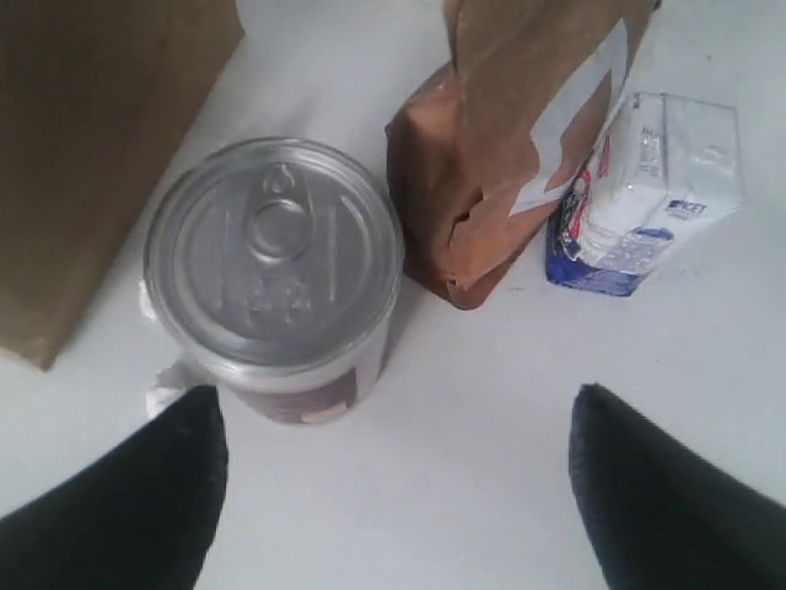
Looking at this frame, how far are the fingertips from the dark cylindrical pull-tab can at pixel (273, 252)? Reply in plain English.
8.0 centimeters from the fingertips.
